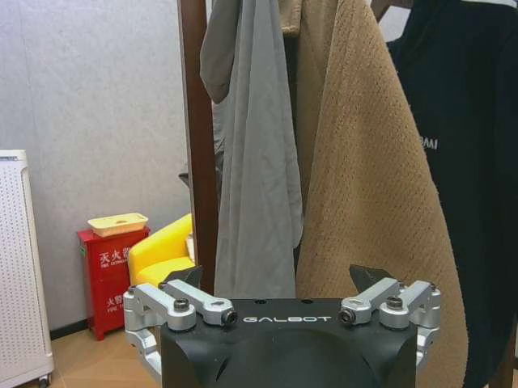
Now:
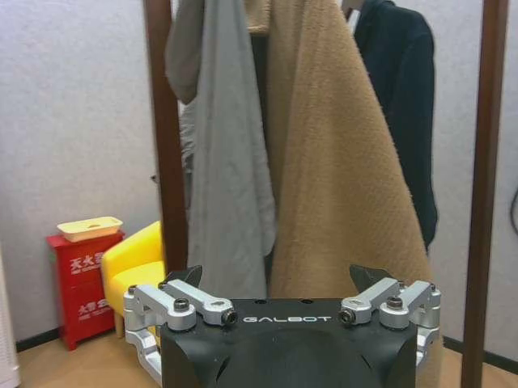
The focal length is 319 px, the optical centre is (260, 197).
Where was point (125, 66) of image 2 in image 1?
[152, 67]
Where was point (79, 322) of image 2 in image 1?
[107, 314]
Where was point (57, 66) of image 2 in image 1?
[88, 68]
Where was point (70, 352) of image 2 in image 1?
[99, 342]
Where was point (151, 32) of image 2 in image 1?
[185, 34]
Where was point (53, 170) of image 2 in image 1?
[84, 168]
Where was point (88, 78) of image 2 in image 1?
[117, 78]
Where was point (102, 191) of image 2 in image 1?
[129, 189]
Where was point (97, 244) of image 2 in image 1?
[125, 239]
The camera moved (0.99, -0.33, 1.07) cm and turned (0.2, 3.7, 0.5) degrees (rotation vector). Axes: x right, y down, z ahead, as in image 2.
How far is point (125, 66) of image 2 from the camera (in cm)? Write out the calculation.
In image 1: (152, 67)
Lens distortion: small
Without the rotation = (152, 67) rotated by (-0.2, -3.7, -0.5) degrees = (128, 66)
Shift in x = 128 - 125 = 3 px, too small to triangulate
Depth ~ 191.5 cm
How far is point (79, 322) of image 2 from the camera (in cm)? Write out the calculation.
In image 1: (107, 314)
Lens distortion: small
Without the rotation = (107, 314) rotated by (-0.2, -3.7, -0.5) degrees = (82, 321)
Shift in x = 82 - 79 = 3 px, too small to triangulate
Depth ~ 168.0 cm
